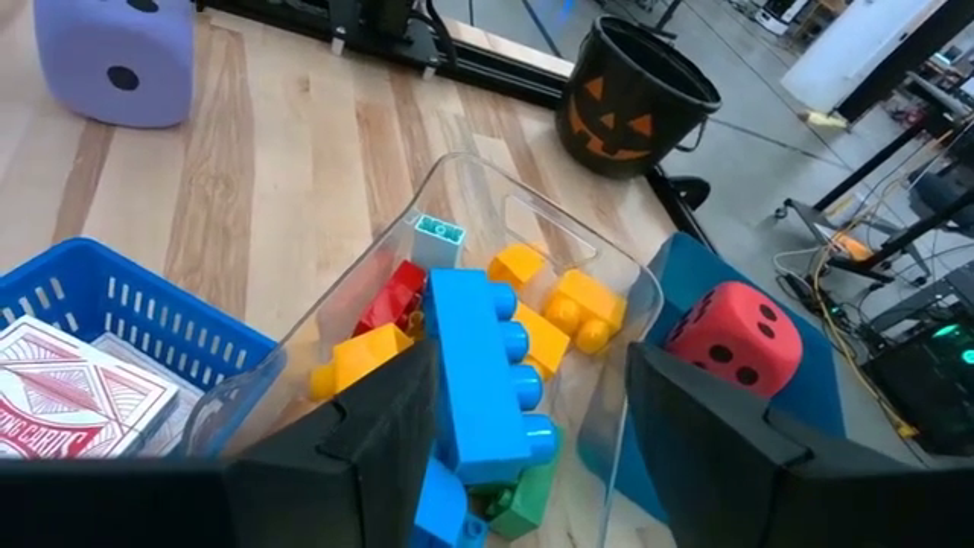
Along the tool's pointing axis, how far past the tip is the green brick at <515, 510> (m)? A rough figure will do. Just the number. 0.11
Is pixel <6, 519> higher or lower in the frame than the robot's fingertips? Lower
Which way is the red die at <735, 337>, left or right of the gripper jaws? right
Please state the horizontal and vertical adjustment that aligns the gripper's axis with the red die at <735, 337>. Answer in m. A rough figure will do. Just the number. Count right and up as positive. 0.19, -0.12
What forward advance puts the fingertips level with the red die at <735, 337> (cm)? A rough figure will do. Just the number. 25
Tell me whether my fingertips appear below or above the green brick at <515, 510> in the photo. Above
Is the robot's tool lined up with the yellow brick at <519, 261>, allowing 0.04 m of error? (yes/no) No
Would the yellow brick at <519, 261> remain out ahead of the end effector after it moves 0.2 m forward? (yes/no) Yes
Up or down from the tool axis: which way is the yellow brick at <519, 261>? down
